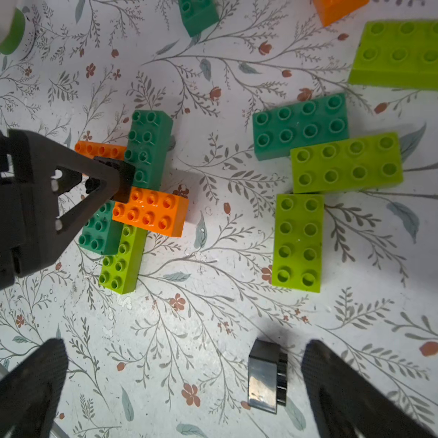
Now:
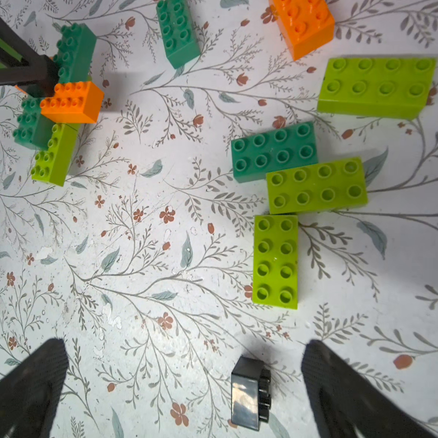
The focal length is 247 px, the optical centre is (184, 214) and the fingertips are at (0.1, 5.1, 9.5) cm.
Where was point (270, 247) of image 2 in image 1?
[293, 228]
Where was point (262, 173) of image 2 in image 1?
[286, 149]
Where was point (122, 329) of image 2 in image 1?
[132, 309]
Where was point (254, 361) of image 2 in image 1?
[271, 344]
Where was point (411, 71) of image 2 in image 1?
out of view
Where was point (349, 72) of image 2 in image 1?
[389, 37]
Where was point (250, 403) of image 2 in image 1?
[268, 386]
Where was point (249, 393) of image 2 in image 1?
[267, 376]
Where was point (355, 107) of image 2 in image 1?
[393, 77]
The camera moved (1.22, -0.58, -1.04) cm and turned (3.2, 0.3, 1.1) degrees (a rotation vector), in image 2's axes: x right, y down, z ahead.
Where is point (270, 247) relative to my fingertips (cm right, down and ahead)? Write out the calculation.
Match in image 1: (293, 228)
Lens distortion: small
Without the rotation = (293, 228) rotated by (-3.2, -0.3, -1.1) degrees = (292, 240)
Disparity in x = 292 - 270 = 22 px
Pixels from centre = 292 - 184 = 108 px
Depth = (focal length × move right - pixels from centre × move ahead) / disparity = (247 × 1.22 - 108 × (-1.04)) / 22 = (301.34 - (-112.32)) / 22 = 413.66 / 22 = 18.8 cm
Right of the camera ≈ 6.5 cm
Down from the camera ≈ 2.3 cm
From the fingertips = (right, down, depth) - fingertips = (6.5, 2.3, 18.8) - (0.1, 5.1, 9.5) = (6.4, -2.8, 9.3) cm
Between the fingers? no
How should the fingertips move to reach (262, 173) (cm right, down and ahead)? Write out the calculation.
Match in image 1: (286, 149)
Lens distortion: small
Without the rotation = (286, 149) rotated by (-3.2, -0.3, -1.1) degrees = (282, 162)
Disparity in x = 282 - 262 = 20 px
Pixels from centre = 282 - 184 = 98 px
Depth = (focal length × move right - pixels from centre × move ahead) / disparity = (247 × 1.22 - 98 × (-1.04)) / 20 = (301.34 - (-101.92)) / 20 = 403.26 / 20 = 20.2 cm
Right of the camera = (x - centre x) × depth / focal length = (262 - 184) × 20.2 / 247 = 6.4 cm
Down from the camera = (y - centre y) × depth / focal length = (173 - 214) × 20.2 / 247 = -3.4 cm
From the fingertips = (right, down, depth) - fingertips = (6.4, -3.4, 20.2) - (0.1, 5.1, 9.5) = (6.3, -8.5, 10.7) cm
Between the fingers? no
